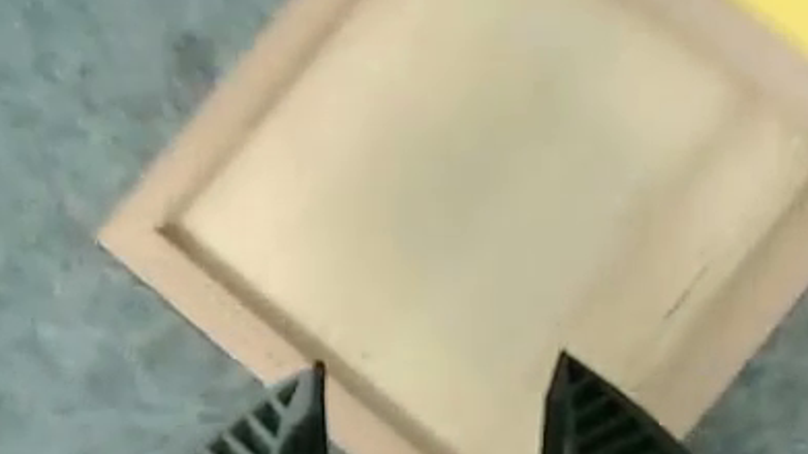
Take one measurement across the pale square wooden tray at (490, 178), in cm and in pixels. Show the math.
True size ~ 11.8 cm
Edges: (285, 5), (732, 378)
Size in pixels = sqrt((732 - 285)**2 + (378 - 5)**2) = 582 px
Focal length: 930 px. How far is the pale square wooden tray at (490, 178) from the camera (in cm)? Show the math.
Depth = focal length * true size / size in pixels = 930 * 11.8 / 582 = 18.9 cm
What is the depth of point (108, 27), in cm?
21.0
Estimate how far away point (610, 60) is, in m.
0.195
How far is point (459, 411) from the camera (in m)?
0.192
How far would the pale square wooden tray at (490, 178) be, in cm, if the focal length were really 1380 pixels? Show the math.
Depth = focal length * true size / size in pixels = 1380 * 11.8 / 582 = 28.0 cm
